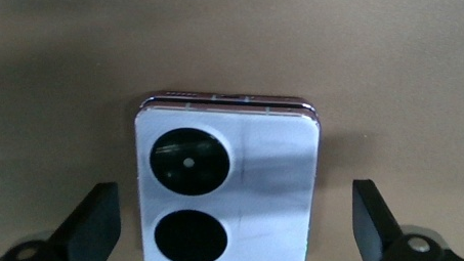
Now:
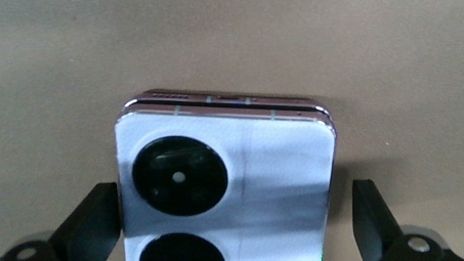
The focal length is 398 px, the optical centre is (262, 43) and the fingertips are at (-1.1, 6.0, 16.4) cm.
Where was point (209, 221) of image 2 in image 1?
[214, 199]
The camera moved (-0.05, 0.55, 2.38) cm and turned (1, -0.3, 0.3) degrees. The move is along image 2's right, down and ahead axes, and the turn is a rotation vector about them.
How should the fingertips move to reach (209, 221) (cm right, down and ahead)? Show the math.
Same point in image 1: (214, 199)
Lens distortion: small, but there's too little parallax to triangulate reliably
Estimated depth ≈ 13.4 cm
Right of the camera = (x − centre x) × depth / focal length = (209 − 262) × 13.4 / 398 = -1.8 cm
Down from the camera = (y − centre y) × depth / focal length = (221 − 43) × 13.4 / 398 = 6.0 cm
Offset = (right, down, depth) − fingertips = (-1.8, 6.0, 13.4) − (-1.1, 6.0, 16.4) = (-0.7, 0.0, -3.0) cm
Is that point where the fingertips would close? maybe
